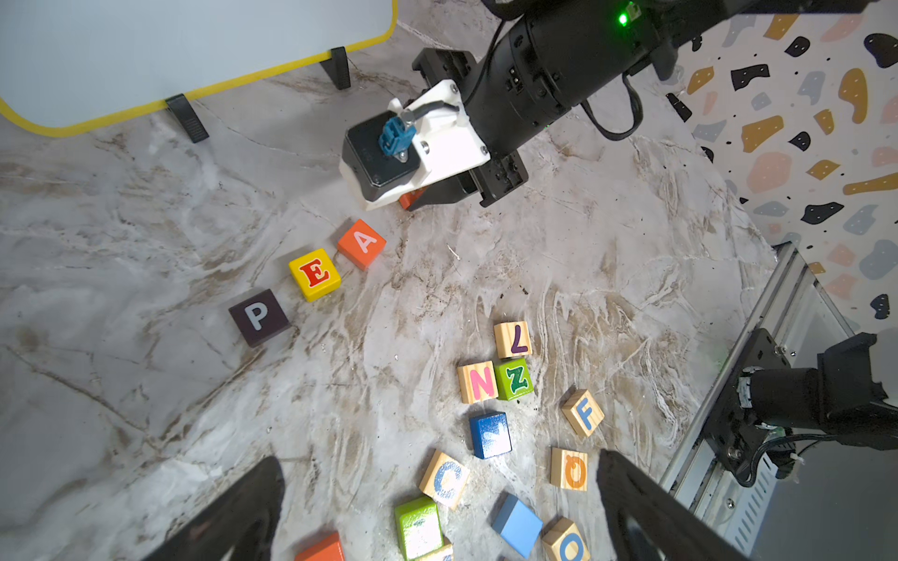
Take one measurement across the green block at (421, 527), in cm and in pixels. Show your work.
Physical size ≈ 3.1 cm
Endpoints: (397, 532), (440, 524)
Size in pixels = sqrt((440 - 397)^2 + (532 - 524)^2) = 44 px
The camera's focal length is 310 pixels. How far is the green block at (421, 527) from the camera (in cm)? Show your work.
Distance = focal length * physical size / size in pixels = 310 * 3.1 / 44 = 21.8 cm
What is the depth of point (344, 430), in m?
0.241
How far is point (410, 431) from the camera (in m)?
0.258
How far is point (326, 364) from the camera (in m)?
0.248
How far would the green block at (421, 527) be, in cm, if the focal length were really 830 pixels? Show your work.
Distance = focal length * physical size / size in pixels = 830 * 3.1 / 44 = 58.5 cm
